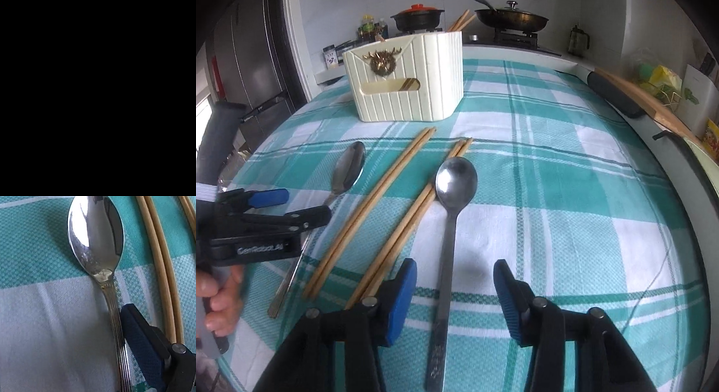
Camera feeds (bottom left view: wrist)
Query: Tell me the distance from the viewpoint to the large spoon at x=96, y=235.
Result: About 13.5 cm
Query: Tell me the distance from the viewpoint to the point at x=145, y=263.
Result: About 14.6 cm
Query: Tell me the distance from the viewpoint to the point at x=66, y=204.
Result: About 15.1 cm
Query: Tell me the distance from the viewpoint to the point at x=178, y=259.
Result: About 15.5 cm
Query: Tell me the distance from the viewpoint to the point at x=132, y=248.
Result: About 14.9 cm
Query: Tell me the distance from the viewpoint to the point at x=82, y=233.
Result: About 13.3 cm
